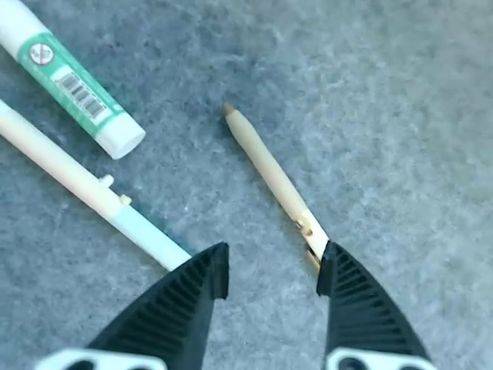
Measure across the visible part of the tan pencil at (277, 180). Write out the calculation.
Physical size ≈ 1.1 cm
Opposite edges: (268, 186), (286, 175)
Size in pixels = sqrt((286 - 268)^2 + (186 - 175)^2) = 21 px
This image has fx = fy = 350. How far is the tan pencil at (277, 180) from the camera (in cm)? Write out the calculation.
Distance from the camera = focal length * physical size / size in pixels = 350 * 1.1 / 21 = 18.3 cm
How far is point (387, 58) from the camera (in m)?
0.198
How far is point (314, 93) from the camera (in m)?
0.190
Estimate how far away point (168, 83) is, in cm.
17.6
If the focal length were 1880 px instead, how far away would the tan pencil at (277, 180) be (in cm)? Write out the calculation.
Distance from the camera = focal length * physical size / size in pixels = 1880 * 1.1 / 21 = 98.5 cm
